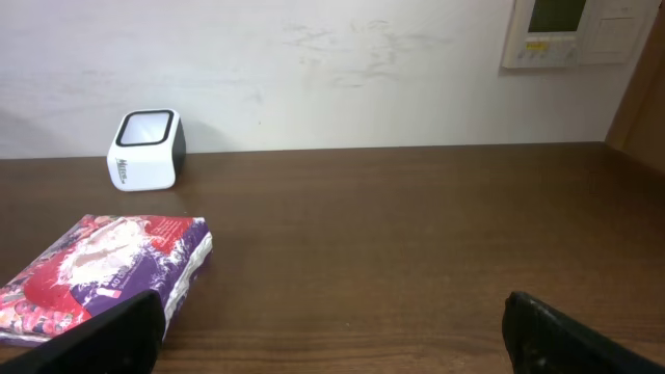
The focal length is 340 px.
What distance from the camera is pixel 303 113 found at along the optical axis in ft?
1.968

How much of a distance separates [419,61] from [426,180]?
0.670 ft

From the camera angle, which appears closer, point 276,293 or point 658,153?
point 276,293

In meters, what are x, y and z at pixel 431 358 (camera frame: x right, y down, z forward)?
(0.080, 0.136, 0.263)

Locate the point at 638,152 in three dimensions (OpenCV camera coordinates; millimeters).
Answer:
(551, -60, 595)

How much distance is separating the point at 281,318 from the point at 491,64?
53.4 centimetres

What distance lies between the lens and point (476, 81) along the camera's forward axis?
587 millimetres

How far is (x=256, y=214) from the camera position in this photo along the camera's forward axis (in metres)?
0.445

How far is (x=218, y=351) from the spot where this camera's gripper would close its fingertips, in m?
0.220

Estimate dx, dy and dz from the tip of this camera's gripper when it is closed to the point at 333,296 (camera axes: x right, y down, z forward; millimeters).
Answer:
(4, 71, 226)

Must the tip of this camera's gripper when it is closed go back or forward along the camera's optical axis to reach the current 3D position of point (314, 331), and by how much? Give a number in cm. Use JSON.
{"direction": "forward", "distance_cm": 19.1}

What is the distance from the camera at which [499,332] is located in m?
0.282

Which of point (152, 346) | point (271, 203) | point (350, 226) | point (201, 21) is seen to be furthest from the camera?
point (201, 21)

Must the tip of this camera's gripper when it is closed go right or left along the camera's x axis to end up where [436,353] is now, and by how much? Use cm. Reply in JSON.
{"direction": "right", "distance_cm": 8.6}

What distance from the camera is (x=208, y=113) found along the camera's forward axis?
1.941 feet

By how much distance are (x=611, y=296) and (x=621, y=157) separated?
40.2 centimetres

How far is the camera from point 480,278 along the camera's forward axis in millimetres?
337

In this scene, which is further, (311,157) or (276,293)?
(311,157)

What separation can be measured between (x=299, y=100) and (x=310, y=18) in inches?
5.17

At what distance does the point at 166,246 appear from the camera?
30.1 centimetres

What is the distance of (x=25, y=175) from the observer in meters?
0.553

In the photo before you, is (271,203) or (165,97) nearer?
(271,203)

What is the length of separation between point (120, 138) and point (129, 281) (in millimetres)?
317

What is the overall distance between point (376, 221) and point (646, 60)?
1.868 feet

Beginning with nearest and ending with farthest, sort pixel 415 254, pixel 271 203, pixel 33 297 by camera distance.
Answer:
pixel 33 297 → pixel 415 254 → pixel 271 203

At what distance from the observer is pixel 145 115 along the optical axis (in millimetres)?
537

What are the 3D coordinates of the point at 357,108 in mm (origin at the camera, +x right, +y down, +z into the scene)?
(51, -137, 600)
